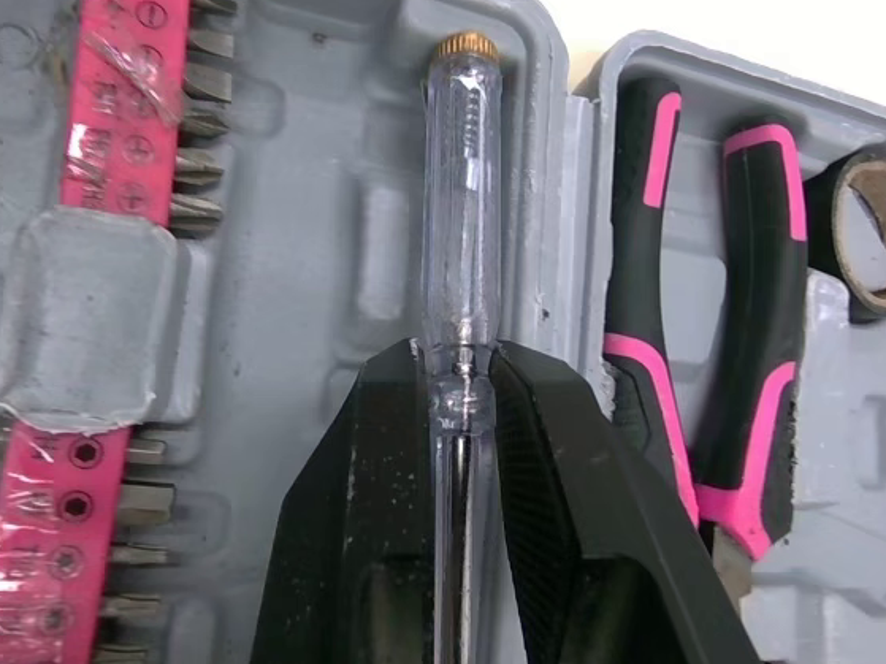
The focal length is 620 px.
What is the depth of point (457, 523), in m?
0.095
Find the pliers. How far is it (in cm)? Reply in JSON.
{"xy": [734, 480], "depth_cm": 12.6}
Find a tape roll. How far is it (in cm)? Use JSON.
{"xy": [872, 178], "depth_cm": 15.7}
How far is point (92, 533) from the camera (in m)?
0.090
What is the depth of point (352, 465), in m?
0.066
